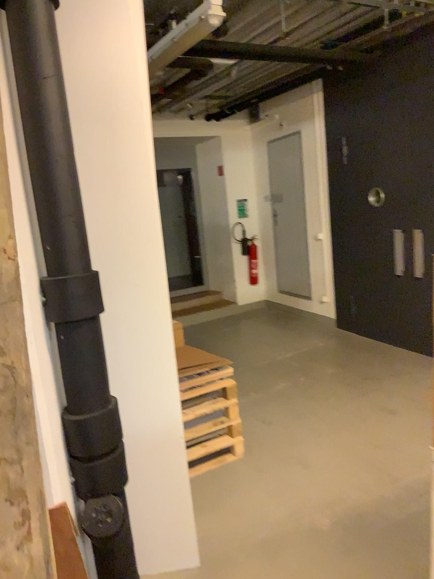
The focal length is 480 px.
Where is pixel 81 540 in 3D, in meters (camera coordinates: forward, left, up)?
(1.77, 0.50, -0.95)

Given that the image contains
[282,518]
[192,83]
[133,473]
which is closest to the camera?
[133,473]

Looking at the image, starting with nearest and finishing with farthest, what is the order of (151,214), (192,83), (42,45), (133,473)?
(42,45), (151,214), (133,473), (192,83)

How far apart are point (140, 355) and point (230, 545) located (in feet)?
3.50

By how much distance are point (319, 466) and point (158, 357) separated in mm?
1462

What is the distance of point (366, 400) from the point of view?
3.72 metres

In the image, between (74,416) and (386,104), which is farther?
(386,104)

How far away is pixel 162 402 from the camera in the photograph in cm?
204

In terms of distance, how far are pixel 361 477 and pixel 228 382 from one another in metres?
0.94

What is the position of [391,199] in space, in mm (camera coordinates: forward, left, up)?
(4672, -1703, 818)

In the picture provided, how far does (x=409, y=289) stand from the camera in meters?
4.61

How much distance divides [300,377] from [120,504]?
9.25ft

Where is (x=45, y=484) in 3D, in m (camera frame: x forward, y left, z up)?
(1.46, 0.52, -0.61)

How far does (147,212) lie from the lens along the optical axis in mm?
1909

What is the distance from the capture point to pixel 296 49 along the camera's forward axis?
3.98m

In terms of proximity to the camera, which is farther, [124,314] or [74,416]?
[124,314]

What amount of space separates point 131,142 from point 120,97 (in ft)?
0.55

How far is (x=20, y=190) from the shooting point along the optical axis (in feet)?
4.64

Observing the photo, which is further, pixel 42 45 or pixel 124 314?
pixel 124 314

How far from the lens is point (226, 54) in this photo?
12.4 feet

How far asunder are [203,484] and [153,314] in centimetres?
137

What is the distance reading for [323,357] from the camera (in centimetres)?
480

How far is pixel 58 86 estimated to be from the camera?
1.52 metres
